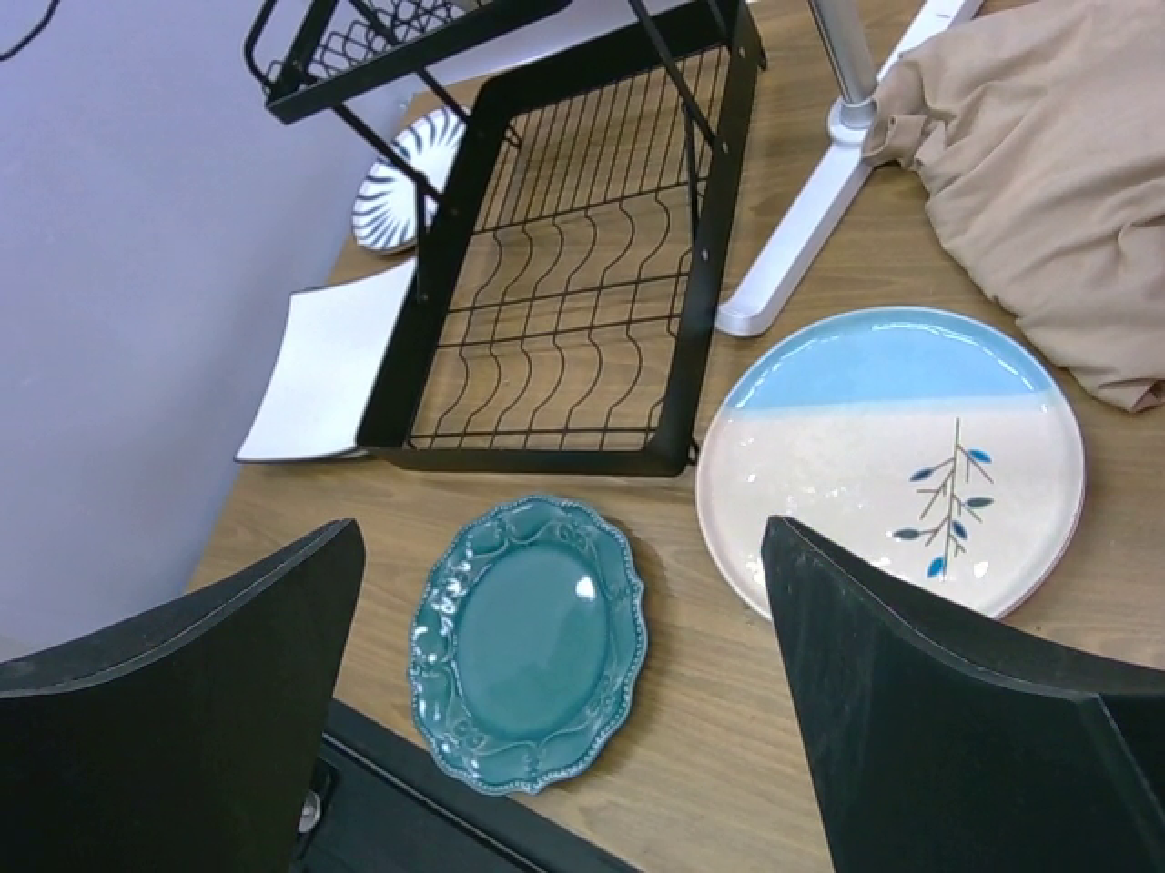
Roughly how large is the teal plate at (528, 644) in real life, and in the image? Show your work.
True span ≈ 20.0 cm
Edge pixels: (484, 792), (569, 501)
Span in pixels = √((569 − 484)² + (792 − 501)²) = 303 px
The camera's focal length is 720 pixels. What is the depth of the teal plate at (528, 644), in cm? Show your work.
Distance = focal length × true span ÷ span in pixels = 720 × 20.0 ÷ 303 = 47.5 cm
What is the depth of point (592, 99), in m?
0.71
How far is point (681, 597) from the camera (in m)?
0.47
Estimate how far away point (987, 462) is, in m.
0.38
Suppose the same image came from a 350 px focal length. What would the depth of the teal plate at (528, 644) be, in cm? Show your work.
Distance = focal length × true span ÷ span in pixels = 350 × 20.0 ÷ 303 = 23.1 cm
